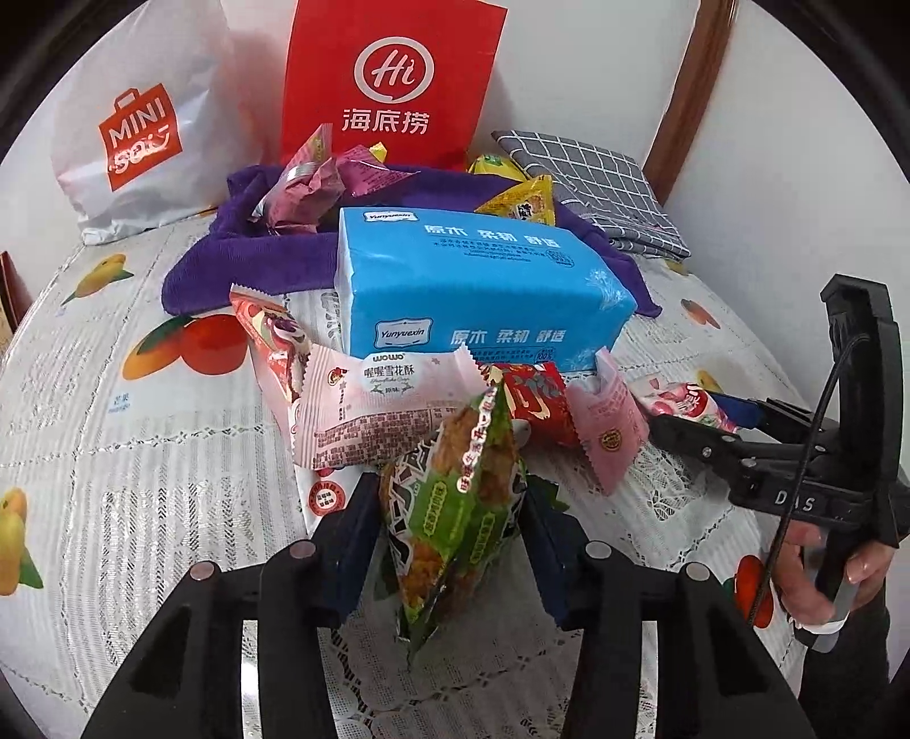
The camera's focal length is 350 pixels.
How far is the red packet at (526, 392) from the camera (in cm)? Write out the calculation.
True span ~ 3.6 cm
Edge pixels: (519, 363), (538, 442)
Span in pixels = sqrt((538 - 519)**2 + (442 - 363)**2) = 81 px
Depth = focal length * true span / span in pixels = 350 * 3.6 / 81 = 15.6 cm
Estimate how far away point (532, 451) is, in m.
0.157
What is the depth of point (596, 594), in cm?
6.2
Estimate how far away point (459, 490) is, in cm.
7.9
